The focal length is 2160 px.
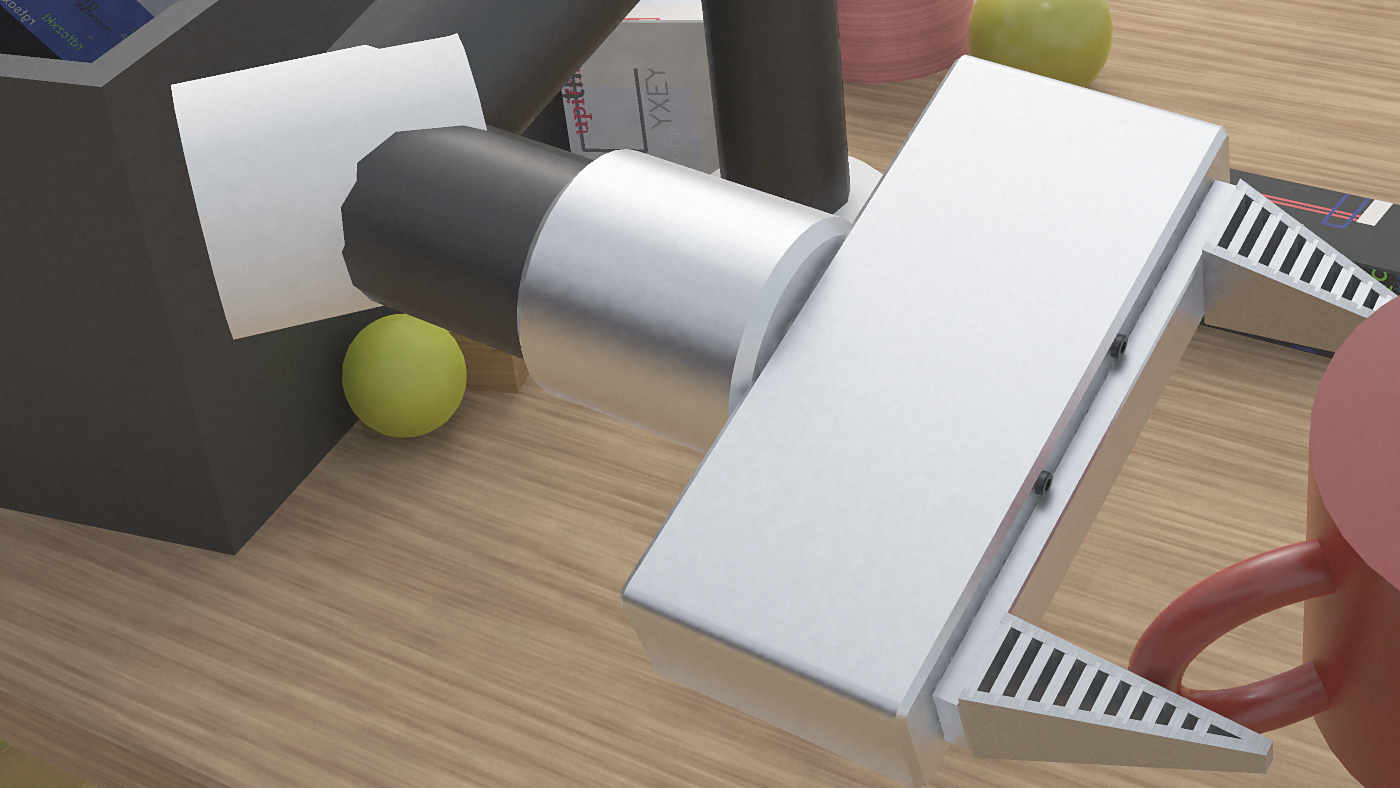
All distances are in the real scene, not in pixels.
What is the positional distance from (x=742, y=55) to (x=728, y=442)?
343mm

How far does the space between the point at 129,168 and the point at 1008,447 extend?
1.060 ft

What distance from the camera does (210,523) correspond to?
70.2 cm

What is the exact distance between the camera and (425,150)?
18.78 inches

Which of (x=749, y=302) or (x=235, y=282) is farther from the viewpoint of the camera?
(x=235, y=282)

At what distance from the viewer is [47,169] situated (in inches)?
25.19

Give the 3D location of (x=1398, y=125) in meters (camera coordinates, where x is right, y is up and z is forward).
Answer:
(0.280, 0.108, 0.865)

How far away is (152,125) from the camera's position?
0.636 meters

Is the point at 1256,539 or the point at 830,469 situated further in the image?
the point at 1256,539

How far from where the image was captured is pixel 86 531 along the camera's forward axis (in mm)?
727

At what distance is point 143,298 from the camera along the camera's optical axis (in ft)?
2.148

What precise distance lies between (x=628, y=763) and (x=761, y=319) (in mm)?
215

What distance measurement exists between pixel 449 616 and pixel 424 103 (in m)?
0.229

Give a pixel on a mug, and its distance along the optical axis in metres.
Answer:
(1321,569), 0.372 metres

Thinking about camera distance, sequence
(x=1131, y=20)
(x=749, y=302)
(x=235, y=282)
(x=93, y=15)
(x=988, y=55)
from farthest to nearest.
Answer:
(x=1131, y=20)
(x=988, y=55)
(x=93, y=15)
(x=235, y=282)
(x=749, y=302)

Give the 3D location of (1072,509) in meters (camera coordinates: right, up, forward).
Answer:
(0.071, -0.022, 0.412)

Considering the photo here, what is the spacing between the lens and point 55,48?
832mm

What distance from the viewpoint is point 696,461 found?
72.4 centimetres
